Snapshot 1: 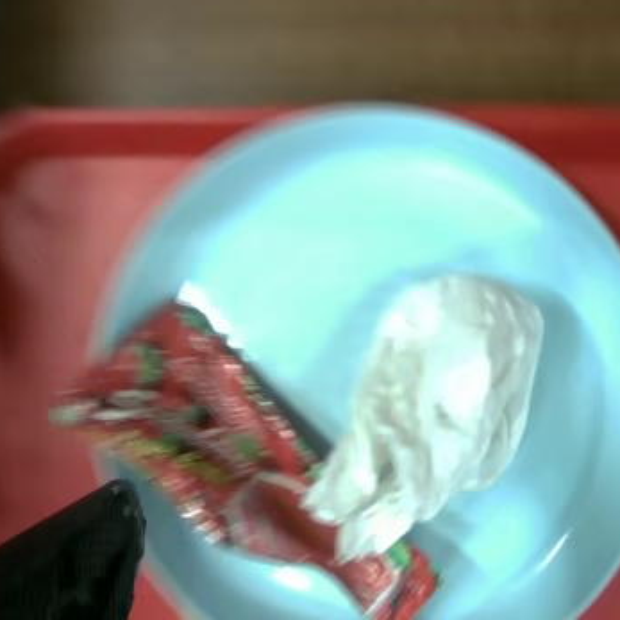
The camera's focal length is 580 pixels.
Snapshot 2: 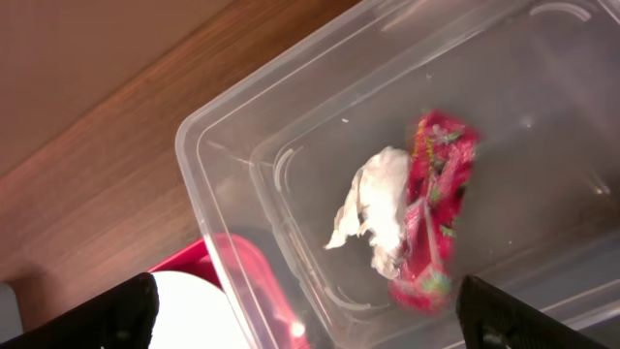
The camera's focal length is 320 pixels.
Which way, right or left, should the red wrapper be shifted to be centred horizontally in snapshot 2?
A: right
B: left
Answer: B
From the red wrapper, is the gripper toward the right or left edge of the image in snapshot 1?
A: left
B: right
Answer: B
